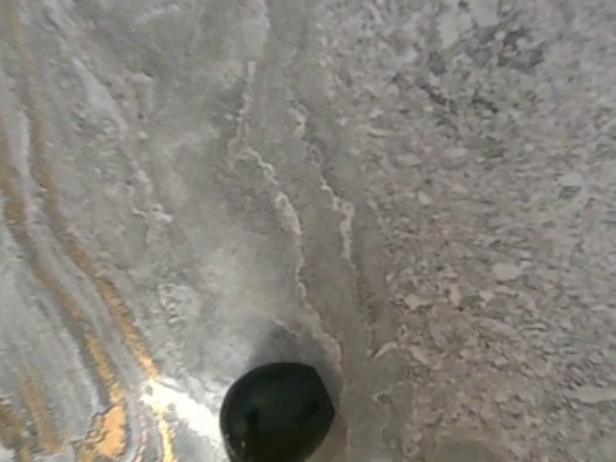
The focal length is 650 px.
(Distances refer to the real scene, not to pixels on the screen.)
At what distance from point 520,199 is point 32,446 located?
0.291 feet

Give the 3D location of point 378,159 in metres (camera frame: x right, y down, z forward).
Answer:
(0.010, -0.010, 0.090)

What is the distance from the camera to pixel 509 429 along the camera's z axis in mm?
94

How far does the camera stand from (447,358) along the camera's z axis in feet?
0.306

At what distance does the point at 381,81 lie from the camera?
0.087 meters

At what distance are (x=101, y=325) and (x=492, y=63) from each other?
0.228ft

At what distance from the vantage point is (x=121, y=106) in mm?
95

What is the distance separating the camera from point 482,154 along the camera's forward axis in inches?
3.42

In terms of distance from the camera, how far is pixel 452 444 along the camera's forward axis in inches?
3.78

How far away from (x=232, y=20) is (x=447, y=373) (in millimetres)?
58

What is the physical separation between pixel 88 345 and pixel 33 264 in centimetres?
1.5

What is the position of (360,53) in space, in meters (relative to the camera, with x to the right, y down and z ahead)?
(0.007, -0.023, 0.087)

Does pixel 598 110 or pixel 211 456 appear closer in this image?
pixel 598 110

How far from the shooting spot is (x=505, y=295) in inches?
3.54

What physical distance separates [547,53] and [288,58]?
0.034 metres

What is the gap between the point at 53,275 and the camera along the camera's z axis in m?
0.102

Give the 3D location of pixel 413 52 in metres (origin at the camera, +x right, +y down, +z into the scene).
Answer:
(0.014, -0.023, 0.086)

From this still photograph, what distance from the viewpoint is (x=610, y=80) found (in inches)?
3.23

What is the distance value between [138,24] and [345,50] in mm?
29
